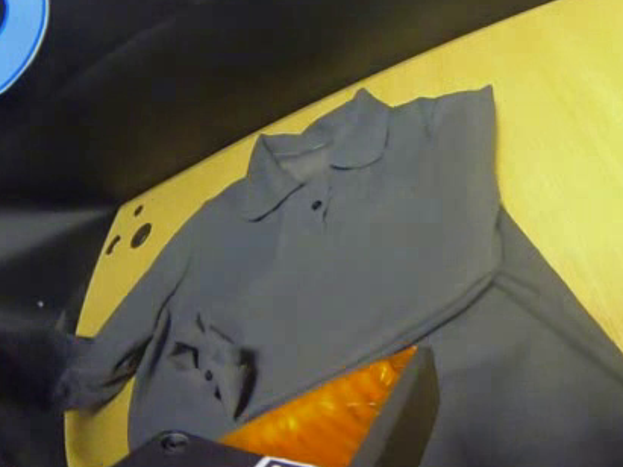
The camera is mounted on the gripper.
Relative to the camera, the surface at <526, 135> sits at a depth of 42.2 centimetres.
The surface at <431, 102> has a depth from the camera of 51.4 centimetres.
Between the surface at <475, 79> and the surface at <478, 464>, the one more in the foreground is the surface at <478, 464>.
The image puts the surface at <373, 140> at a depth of 54.8 centimetres.
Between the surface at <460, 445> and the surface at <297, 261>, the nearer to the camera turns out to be the surface at <460, 445>.
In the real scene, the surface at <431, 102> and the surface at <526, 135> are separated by 13.3 centimetres, point to point.
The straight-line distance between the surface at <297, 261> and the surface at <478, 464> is 28.4 centimetres.
